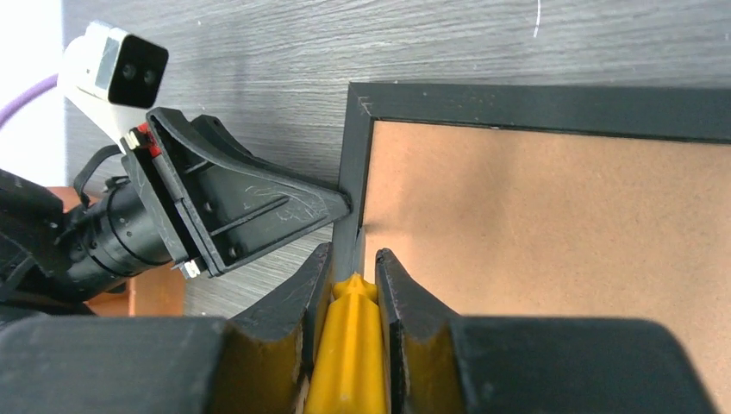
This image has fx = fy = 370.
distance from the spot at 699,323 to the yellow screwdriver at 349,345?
approx. 15.0 centimetres
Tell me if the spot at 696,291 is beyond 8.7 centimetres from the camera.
yes
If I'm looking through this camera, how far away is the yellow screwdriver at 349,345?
approx. 8.9 centimetres
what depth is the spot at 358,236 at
approx. 23.0 centimetres
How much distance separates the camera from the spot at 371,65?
approx. 23.0 centimetres
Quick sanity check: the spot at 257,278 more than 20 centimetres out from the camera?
yes
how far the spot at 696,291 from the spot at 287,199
approx. 19.3 centimetres
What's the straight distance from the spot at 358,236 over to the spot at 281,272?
approx. 8.5 centimetres
